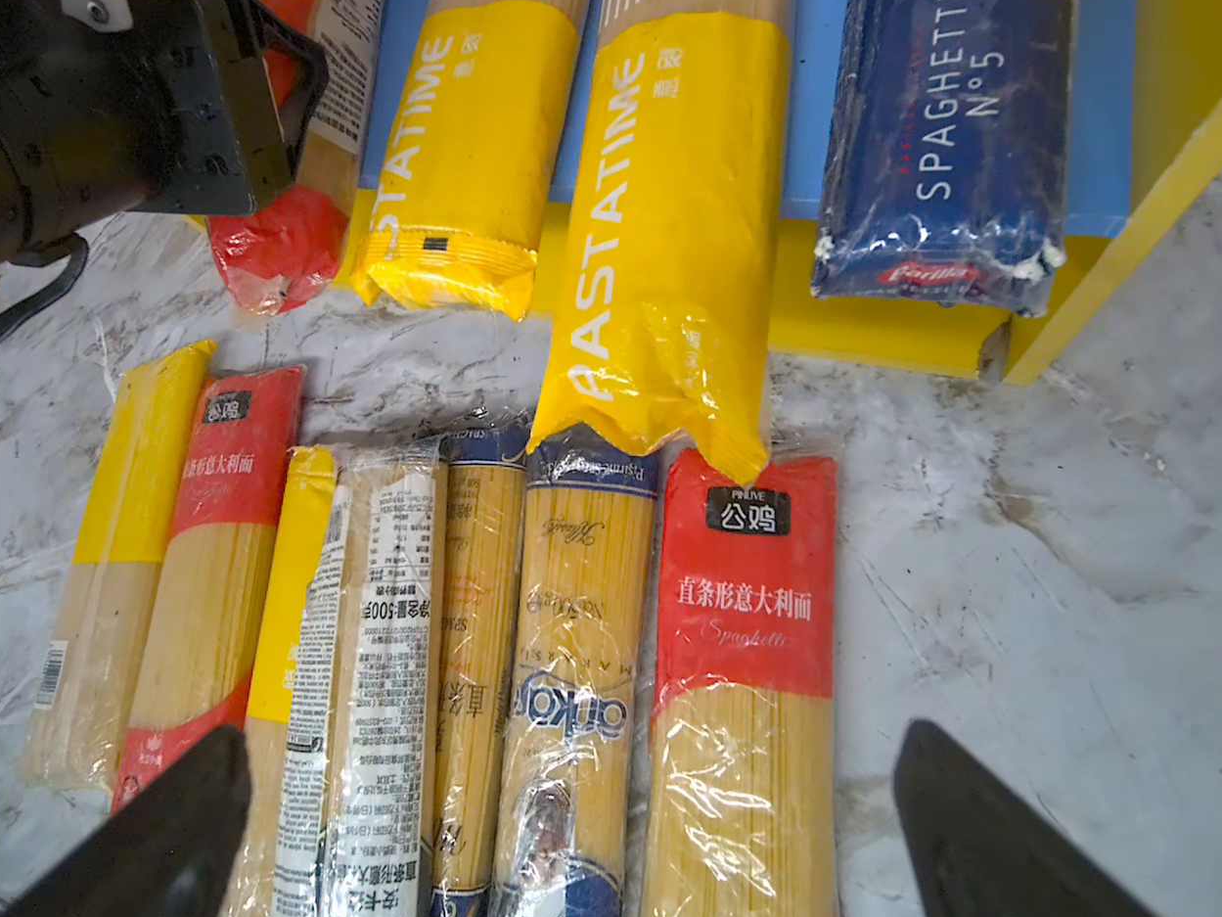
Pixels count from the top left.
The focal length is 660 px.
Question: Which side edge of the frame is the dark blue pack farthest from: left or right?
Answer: left

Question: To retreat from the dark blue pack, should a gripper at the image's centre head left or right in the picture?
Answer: left

